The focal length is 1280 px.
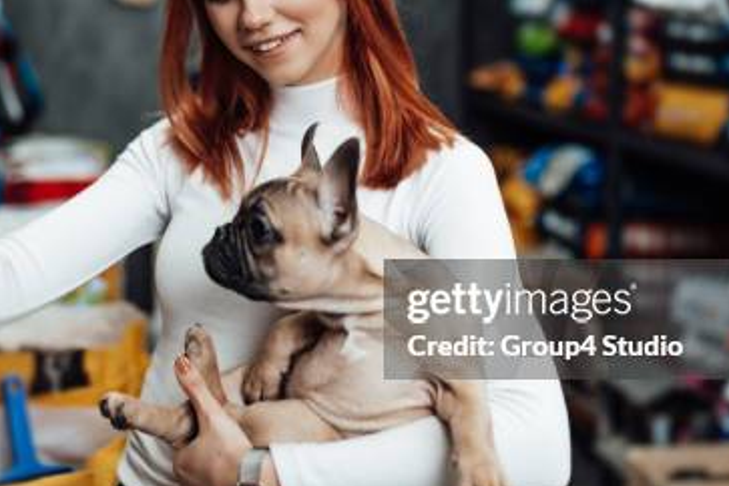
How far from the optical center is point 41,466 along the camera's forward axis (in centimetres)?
162

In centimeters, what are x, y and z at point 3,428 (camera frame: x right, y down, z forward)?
(-52, 27, 181)

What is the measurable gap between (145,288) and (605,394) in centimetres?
146

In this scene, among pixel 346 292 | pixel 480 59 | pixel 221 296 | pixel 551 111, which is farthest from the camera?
pixel 480 59

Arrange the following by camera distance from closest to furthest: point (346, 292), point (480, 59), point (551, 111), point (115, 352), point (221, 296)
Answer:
point (346, 292) → point (221, 296) → point (115, 352) → point (551, 111) → point (480, 59)

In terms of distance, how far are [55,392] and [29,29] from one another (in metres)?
3.08

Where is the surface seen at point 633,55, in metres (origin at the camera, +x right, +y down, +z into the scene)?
(0.72, -0.51, 3.47)

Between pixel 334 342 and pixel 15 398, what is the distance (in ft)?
3.22

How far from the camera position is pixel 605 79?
374cm

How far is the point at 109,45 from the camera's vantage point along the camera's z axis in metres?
4.72

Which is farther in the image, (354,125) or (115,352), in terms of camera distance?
(115,352)

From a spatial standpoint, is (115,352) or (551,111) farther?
(551,111)

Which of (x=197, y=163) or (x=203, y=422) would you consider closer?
(x=203, y=422)

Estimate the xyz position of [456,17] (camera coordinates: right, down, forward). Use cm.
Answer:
(36, -88, 498)

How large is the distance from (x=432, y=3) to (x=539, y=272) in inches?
163

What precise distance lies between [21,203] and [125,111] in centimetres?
174

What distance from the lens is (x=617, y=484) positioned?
3.59m

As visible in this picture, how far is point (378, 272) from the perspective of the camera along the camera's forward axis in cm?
83

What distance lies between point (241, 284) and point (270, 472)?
14 centimetres

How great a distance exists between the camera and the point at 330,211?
2.64 ft

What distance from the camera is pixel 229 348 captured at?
3.14 feet

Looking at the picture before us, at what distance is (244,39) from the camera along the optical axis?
923mm

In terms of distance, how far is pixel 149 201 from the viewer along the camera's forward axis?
1110 millimetres
